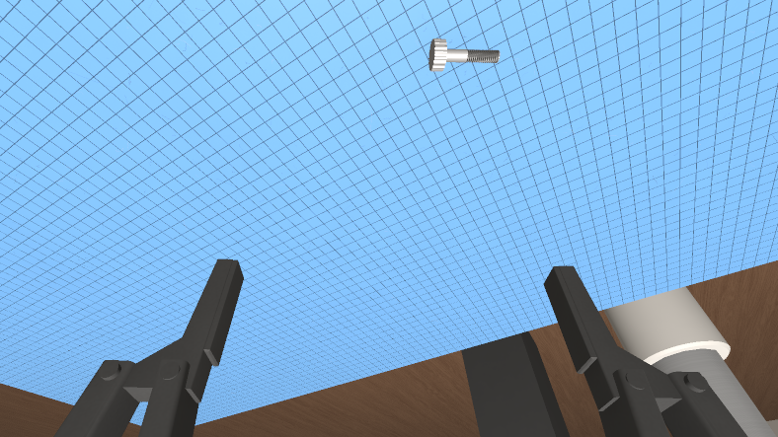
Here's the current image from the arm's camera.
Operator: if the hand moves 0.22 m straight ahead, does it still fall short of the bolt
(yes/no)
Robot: no
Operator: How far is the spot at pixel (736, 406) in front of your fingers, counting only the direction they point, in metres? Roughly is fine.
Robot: 0.06 m
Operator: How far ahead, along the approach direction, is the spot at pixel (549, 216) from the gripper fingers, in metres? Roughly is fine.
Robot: 0.13 m
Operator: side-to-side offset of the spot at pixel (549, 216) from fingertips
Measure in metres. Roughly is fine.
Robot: right: 0.12 m
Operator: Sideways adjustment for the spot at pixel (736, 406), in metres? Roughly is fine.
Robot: right: 0.33 m
